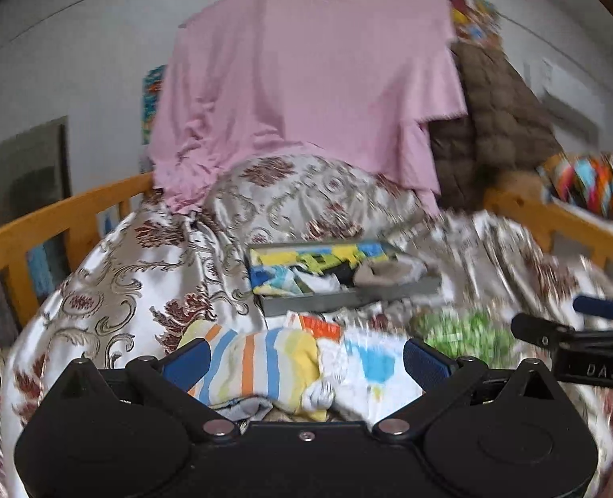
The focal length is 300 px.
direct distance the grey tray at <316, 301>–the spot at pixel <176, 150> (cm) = 97
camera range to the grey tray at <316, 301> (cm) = 48
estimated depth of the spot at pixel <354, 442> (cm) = 5
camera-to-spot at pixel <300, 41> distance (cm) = 106
